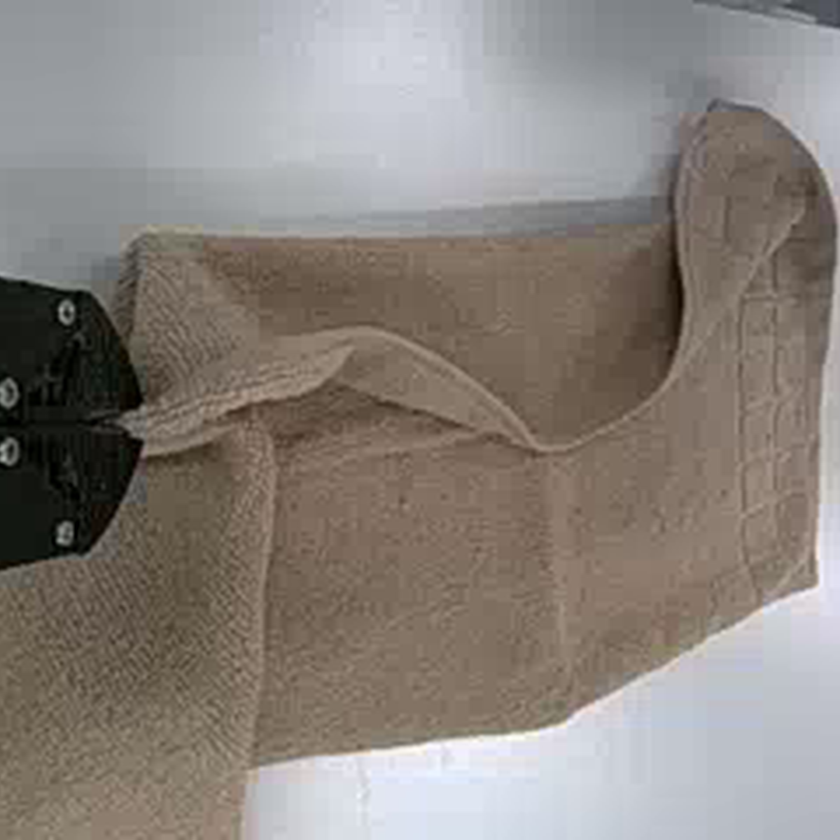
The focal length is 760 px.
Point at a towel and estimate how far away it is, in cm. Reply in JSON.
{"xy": [474, 495], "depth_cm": 31.3}
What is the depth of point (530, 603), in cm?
33.5
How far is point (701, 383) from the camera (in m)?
0.38
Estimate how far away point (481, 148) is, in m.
0.30
